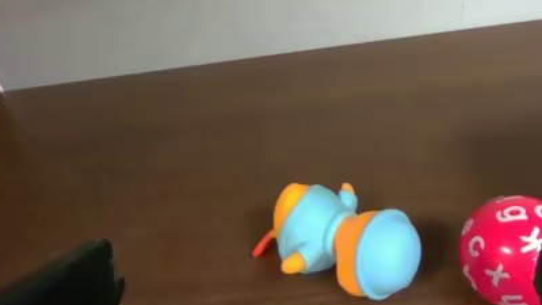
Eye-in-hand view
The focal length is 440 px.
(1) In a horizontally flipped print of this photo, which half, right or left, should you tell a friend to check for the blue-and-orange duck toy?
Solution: left
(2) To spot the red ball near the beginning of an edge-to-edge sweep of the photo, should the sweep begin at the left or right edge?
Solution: right
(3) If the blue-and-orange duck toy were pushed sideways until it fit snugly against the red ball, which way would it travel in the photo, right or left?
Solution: right
